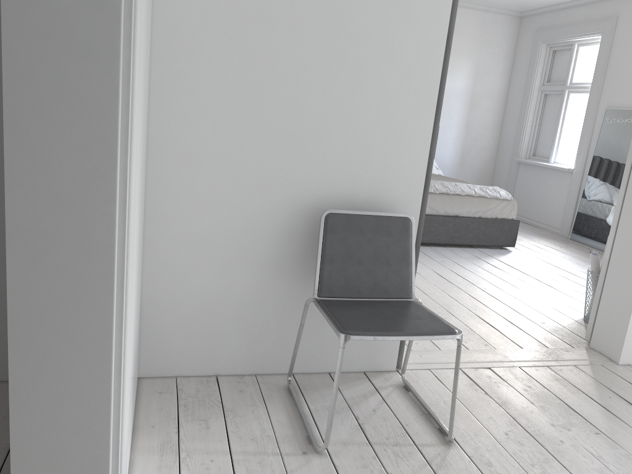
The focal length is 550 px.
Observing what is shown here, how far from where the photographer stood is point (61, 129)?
3.59 feet

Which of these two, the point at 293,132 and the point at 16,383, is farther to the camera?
the point at 293,132

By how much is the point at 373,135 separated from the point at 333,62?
0.35 meters

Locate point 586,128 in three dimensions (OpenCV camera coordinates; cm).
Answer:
(316, -125, 641)

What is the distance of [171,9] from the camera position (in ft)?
6.64

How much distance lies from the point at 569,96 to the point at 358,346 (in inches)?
224

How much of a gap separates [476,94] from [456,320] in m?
5.27

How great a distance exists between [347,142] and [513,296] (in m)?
2.35

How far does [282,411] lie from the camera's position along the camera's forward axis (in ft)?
7.22

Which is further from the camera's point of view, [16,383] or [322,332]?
[322,332]

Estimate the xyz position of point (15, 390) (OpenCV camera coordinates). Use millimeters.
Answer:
(-658, 340, 1197)

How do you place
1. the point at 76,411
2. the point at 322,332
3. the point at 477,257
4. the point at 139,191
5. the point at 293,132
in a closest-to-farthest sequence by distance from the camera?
the point at 76,411 < the point at 139,191 < the point at 293,132 < the point at 322,332 < the point at 477,257

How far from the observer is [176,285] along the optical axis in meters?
2.28

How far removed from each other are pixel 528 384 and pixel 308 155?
155 cm

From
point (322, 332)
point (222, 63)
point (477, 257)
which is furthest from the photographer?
point (477, 257)

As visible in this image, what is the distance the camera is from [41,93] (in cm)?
107

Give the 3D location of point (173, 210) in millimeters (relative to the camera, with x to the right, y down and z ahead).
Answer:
(-575, -100, 2203)

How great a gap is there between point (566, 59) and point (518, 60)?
829mm

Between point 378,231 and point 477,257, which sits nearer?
point 378,231

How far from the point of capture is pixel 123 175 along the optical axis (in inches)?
45.6

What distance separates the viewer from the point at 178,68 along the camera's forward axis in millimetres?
2078

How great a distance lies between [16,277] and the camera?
1.14m

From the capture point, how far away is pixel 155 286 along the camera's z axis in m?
2.26
